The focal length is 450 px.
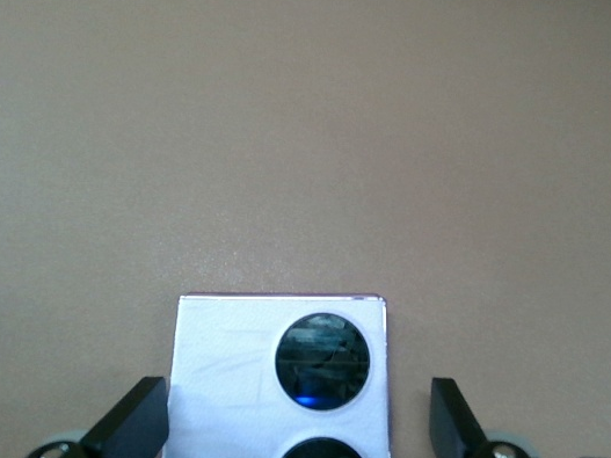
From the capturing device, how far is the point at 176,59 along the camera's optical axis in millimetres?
222

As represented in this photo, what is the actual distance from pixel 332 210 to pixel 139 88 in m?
0.110

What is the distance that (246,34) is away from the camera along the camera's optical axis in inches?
8.94

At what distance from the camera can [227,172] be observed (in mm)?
201

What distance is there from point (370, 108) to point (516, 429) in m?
0.149

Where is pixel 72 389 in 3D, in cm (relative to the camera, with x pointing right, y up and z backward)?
(-8.6, -6.0, -17.2)

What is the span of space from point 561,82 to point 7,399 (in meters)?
0.277

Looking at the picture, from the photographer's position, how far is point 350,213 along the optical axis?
19.3 cm

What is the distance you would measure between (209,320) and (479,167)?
13.4 centimetres

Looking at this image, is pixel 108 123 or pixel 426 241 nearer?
pixel 426 241

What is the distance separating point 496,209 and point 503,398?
7.8 cm

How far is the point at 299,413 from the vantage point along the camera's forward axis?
15.2cm

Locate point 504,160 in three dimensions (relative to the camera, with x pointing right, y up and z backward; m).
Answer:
(0.092, 0.031, -0.200)

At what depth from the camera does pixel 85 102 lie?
215 millimetres

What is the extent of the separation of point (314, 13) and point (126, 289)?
0.535ft

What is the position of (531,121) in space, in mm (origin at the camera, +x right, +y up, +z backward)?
(108, 52, -207)

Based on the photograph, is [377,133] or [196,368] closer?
[196,368]

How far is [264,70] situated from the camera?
0.719 ft

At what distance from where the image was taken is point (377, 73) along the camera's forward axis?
218 millimetres

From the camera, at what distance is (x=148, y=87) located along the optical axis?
0.712ft

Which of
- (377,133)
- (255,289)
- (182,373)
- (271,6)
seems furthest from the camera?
(271,6)

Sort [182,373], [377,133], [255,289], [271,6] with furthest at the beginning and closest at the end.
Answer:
1. [271,6]
2. [377,133]
3. [255,289]
4. [182,373]

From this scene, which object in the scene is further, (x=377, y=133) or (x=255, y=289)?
(x=377, y=133)
